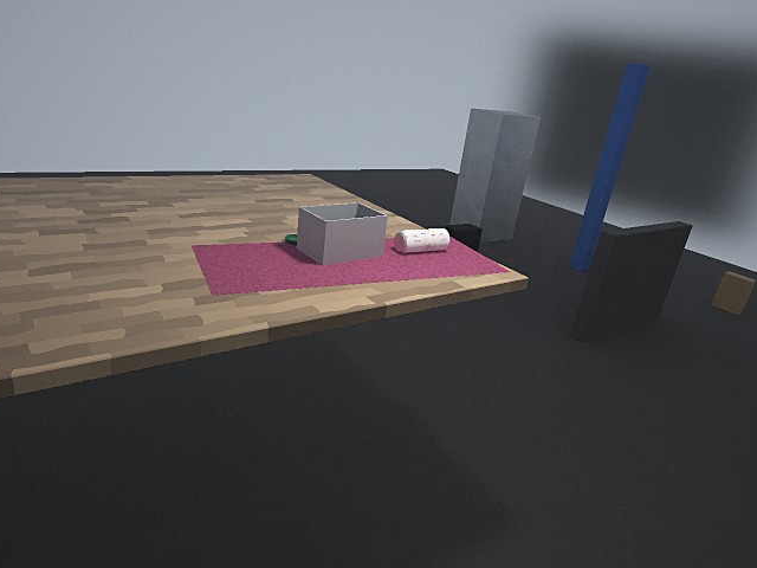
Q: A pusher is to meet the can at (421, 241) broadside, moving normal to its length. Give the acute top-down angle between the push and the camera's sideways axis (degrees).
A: Around 58 degrees
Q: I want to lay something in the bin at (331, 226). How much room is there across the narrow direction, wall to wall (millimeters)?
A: Around 104 millimeters
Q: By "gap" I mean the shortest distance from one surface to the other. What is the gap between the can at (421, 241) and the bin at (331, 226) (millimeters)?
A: Around 50 millimeters
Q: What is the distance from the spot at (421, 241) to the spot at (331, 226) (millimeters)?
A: Around 250 millimeters
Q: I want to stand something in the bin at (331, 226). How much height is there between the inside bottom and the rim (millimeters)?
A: Around 94 millimeters
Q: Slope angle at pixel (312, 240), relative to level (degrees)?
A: Around 90 degrees
